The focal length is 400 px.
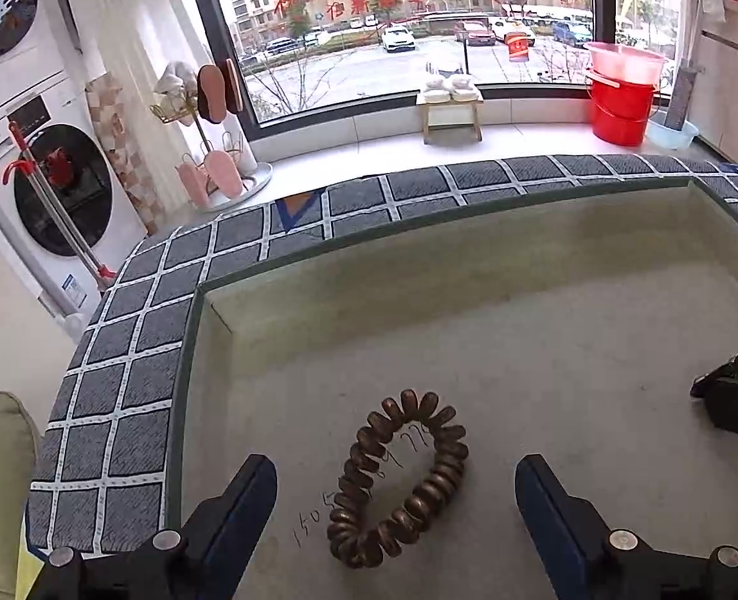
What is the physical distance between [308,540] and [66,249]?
4.602 ft

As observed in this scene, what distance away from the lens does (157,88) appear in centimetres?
124.3

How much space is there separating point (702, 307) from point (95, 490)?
318 millimetres

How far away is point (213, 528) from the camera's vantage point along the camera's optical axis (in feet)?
0.233

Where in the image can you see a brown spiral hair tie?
(399, 479)

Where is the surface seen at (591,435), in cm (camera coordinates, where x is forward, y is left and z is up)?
(12.0, -8.0, -4.7)

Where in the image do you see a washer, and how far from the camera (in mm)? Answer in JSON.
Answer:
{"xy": [91, 197], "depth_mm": 1199}

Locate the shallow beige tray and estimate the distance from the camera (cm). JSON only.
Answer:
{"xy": [519, 327], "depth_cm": 16.1}

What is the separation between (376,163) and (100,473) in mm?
1551

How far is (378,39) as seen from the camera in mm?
1507

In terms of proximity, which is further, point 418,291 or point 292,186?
point 292,186

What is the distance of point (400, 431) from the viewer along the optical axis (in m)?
0.138

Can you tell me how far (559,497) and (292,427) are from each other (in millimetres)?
105

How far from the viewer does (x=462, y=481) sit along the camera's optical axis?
11.9cm

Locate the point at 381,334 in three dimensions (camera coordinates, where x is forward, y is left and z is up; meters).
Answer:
(0.173, -0.005, -0.015)

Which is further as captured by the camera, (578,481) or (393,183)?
(393,183)

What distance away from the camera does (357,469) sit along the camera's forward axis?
0.117m

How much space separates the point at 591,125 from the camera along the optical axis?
1.608 meters

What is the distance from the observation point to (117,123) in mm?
1243

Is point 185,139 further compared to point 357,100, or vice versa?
point 357,100
